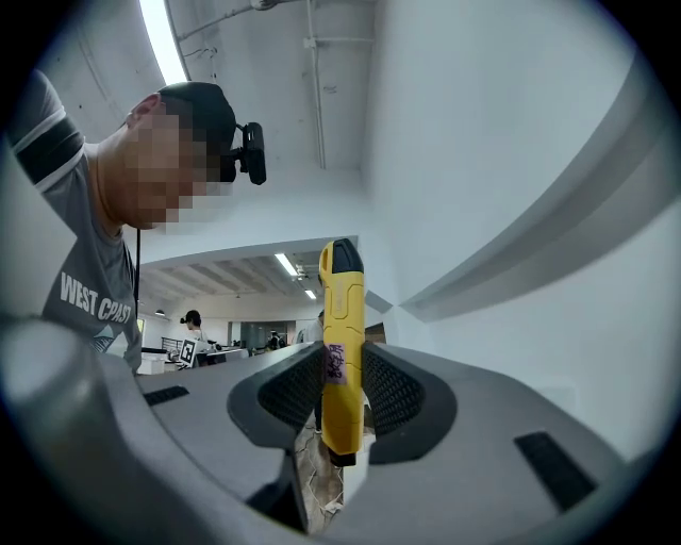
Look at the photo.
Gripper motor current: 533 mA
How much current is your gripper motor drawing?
533 mA
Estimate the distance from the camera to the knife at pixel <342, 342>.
roughly 11 centimeters
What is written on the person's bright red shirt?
The shirt is grey; it says "WEST COAST".
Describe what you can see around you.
A handheld yellow and black tool is held upright between two grey gripper jaws with black textured pads. On the left, a person in a grey shirt and dark cap with a device mounted on it leans over, face blurred out. Behind are white walls, ceiling lights and other people in a large room.
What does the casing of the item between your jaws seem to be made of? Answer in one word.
Plastic
